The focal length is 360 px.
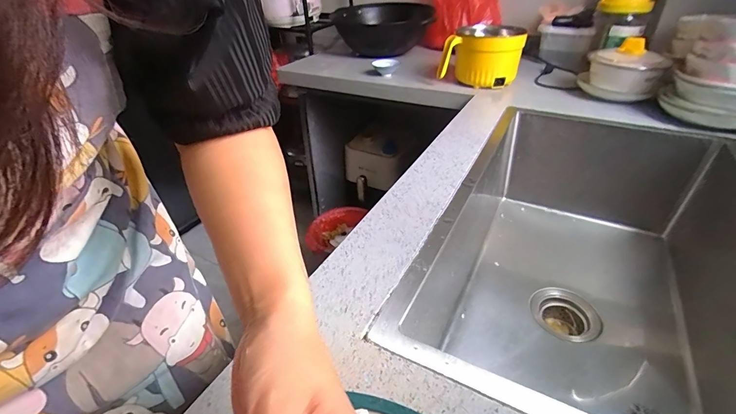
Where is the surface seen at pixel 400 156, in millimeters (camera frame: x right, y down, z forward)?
(115, -177, 1254)

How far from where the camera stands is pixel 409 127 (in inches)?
47.60

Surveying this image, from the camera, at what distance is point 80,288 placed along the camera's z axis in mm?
324

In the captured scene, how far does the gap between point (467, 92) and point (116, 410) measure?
85.1 cm

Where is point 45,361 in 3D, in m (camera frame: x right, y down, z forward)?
(-0.283, 0.135, 0.315)

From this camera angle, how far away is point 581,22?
1.146 meters

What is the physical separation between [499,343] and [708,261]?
0.492 meters

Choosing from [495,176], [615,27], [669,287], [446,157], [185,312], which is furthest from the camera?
[615,27]

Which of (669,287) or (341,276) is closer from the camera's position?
(341,276)

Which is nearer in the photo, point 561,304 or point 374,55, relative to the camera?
point 561,304

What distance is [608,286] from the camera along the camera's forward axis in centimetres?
76.0

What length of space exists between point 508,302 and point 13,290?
62.3 centimetres

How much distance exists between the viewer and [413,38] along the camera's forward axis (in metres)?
1.087

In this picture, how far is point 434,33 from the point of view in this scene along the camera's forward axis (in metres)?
1.182

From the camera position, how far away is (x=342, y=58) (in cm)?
125.5

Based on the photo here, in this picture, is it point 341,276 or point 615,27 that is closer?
point 341,276

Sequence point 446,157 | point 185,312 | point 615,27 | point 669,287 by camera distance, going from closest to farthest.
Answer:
point 185,312 < point 446,157 < point 669,287 < point 615,27

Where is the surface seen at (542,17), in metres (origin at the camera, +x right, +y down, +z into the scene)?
(0.542, -0.587, 1.117)

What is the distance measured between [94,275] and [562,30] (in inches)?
46.53

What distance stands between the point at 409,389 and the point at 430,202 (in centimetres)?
25.8

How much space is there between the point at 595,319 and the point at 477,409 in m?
0.436

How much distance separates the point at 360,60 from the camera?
1.190m

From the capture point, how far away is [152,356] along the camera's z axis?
385 millimetres
